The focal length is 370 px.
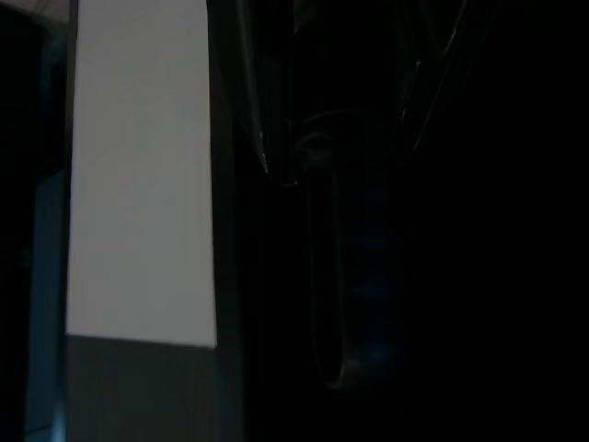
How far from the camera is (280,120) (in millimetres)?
73

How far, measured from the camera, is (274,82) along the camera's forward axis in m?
0.07

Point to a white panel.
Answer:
(138,175)

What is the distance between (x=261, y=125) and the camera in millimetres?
73

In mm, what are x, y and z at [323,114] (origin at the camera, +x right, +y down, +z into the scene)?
(6, -24, 78)

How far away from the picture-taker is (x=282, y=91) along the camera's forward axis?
6.8cm

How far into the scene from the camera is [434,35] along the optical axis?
0.06 metres

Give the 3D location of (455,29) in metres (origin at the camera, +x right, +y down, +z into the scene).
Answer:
(0.027, -0.033, 0.061)

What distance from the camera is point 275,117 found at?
0.235ft

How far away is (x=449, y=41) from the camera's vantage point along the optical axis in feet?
0.20

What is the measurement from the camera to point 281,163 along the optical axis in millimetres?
77
